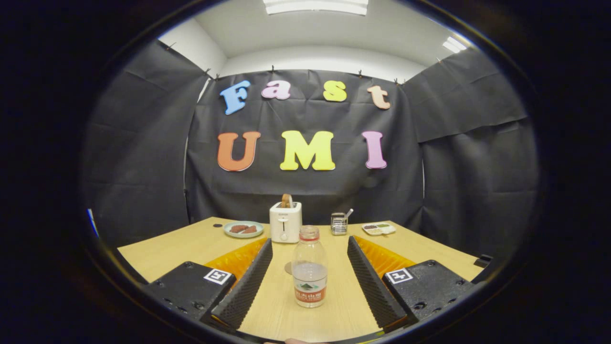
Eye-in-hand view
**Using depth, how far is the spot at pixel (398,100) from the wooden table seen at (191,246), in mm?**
1795 mm

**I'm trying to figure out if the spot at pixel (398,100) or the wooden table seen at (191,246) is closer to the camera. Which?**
the wooden table seen at (191,246)

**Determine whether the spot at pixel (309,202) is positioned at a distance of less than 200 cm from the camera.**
yes

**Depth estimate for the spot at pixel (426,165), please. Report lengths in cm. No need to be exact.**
99 cm

